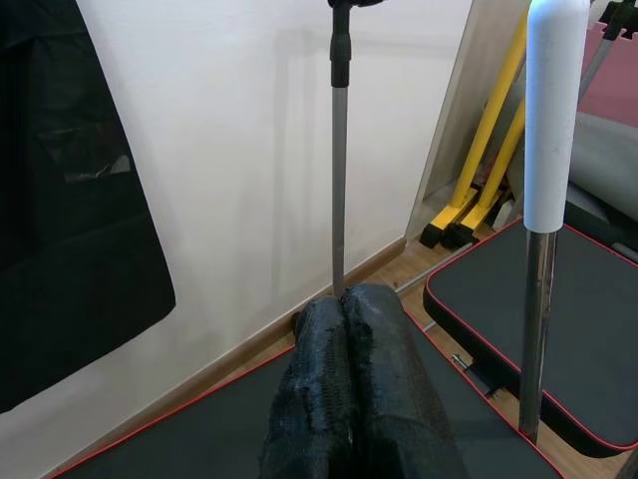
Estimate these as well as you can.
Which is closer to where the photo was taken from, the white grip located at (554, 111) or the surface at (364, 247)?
The white grip located at (554, 111)
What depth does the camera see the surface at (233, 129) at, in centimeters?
Approx. 56.2 cm
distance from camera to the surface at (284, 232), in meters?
Approx. 0.773 m
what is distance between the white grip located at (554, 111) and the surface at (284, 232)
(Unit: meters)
Approx. 0.601 m
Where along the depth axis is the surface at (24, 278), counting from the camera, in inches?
Approx. 15.6 in
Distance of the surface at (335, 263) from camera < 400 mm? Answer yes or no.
No
